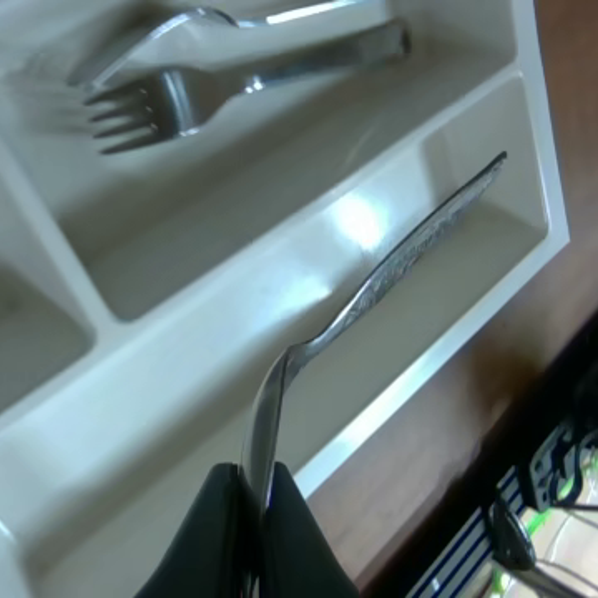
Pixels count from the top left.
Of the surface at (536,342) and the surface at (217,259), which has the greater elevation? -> the surface at (217,259)
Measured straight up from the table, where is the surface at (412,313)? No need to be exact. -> 1in
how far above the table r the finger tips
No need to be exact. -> 5in
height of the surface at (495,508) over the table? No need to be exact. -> 1in
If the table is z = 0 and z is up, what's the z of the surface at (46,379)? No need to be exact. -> 2in
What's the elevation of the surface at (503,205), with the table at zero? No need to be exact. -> 1in
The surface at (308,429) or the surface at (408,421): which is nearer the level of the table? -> the surface at (408,421)
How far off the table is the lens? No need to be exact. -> 8in
